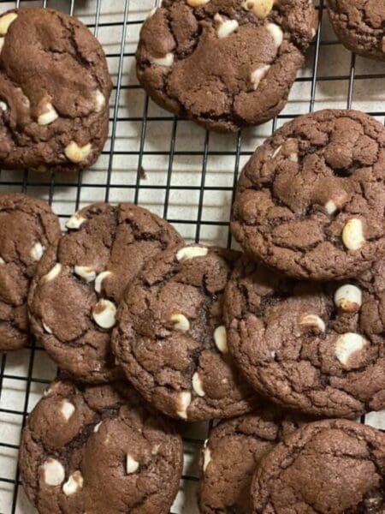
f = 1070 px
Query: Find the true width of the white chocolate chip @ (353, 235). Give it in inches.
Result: About 0.3 inches.
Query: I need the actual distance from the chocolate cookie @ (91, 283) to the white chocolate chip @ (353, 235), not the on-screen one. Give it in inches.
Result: About 5.4 inches.
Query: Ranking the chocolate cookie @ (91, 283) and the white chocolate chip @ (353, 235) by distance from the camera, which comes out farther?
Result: The chocolate cookie.
